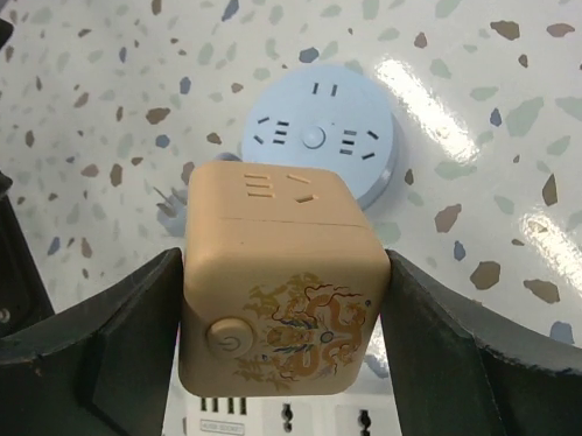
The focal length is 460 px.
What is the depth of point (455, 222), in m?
0.283
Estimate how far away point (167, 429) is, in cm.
35.6
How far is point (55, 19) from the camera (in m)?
0.482
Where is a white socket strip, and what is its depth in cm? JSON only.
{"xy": [344, 435], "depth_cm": 26.6}
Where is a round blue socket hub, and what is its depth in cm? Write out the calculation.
Position in the image: (324, 117)
Edge pixels: (257, 99), (397, 155)
Size in pixels = √((397 − 257)² + (155 − 99)²) = 151 px
Physical size ≈ 10.0 cm
Depth = focal length × physical size / size in pixels = 460 × 10.0 / 151 = 30.5 cm
